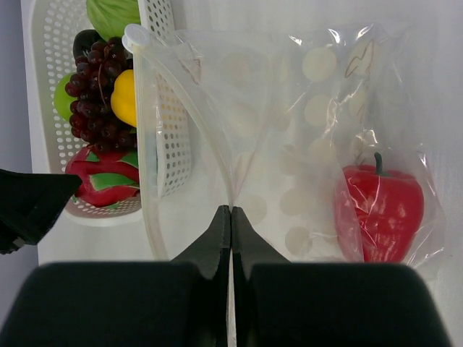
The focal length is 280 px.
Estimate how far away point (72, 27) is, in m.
0.449
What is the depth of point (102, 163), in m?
0.368
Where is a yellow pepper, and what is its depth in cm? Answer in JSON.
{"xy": [123, 97], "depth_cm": 35.0}
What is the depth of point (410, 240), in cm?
22.5
